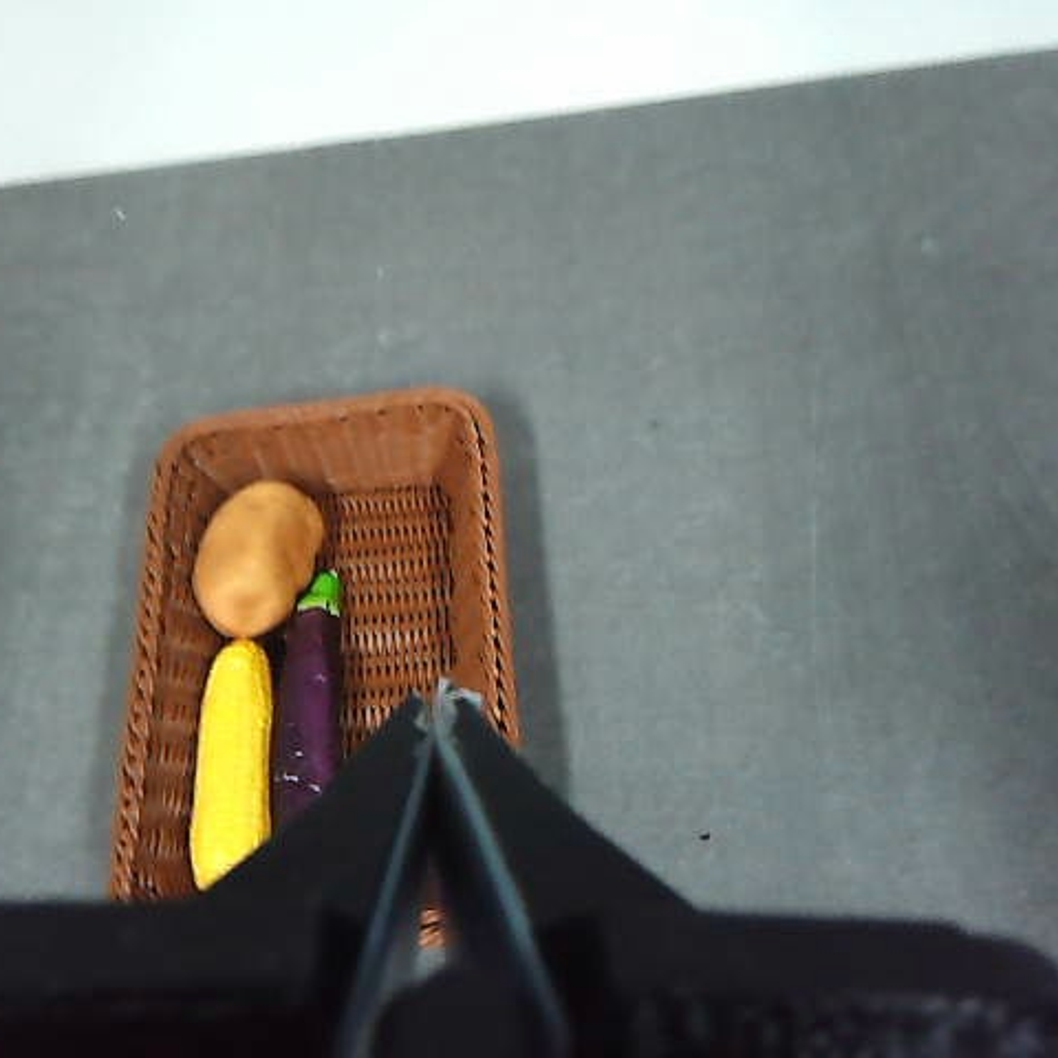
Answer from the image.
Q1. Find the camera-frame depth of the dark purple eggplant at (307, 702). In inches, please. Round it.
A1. 20 in

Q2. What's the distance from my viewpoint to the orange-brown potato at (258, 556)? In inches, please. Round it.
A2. 21 in

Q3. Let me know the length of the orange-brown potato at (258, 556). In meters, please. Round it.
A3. 0.09 m

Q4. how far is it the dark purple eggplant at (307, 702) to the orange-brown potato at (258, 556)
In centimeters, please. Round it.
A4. 8 cm

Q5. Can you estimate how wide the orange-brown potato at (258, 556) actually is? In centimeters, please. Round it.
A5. 6 cm

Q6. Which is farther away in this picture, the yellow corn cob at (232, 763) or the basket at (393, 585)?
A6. the basket

